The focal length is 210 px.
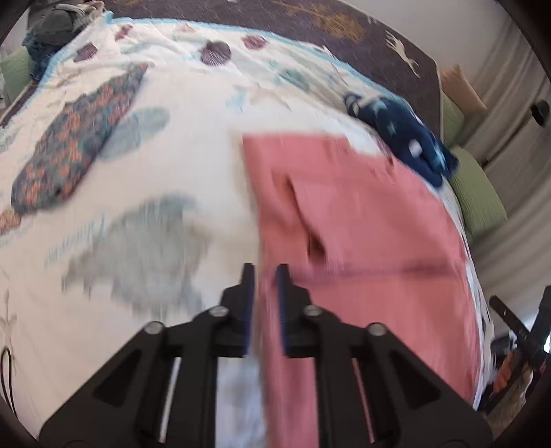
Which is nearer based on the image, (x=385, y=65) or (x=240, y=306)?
(x=240, y=306)

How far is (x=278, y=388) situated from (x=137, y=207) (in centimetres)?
16.9

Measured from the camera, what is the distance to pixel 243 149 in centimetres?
21.9

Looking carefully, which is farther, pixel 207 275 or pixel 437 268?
pixel 437 268

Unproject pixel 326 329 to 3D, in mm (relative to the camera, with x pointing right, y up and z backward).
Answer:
(23, -42, -69)

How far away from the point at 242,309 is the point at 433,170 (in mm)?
475

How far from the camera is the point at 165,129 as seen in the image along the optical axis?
8.47 inches

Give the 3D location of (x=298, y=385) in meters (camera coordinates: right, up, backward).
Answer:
(0.020, -0.107, -0.102)

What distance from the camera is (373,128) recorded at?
1.332 ft

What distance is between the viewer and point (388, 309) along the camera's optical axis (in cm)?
15.3

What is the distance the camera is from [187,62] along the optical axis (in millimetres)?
442

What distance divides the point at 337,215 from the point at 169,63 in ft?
1.871

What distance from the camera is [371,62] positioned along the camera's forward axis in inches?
25.73

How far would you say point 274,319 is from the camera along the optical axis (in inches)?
4.84

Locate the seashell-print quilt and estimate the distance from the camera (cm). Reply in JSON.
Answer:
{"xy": [155, 172], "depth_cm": 17.6}

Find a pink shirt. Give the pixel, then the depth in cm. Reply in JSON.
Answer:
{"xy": [372, 241], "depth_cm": 18.7}

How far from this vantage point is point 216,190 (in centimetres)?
17.9

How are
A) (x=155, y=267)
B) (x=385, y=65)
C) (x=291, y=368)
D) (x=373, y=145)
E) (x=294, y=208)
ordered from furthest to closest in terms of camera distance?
(x=385, y=65) → (x=373, y=145) → (x=294, y=208) → (x=155, y=267) → (x=291, y=368)

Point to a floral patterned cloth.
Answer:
[79, 138]
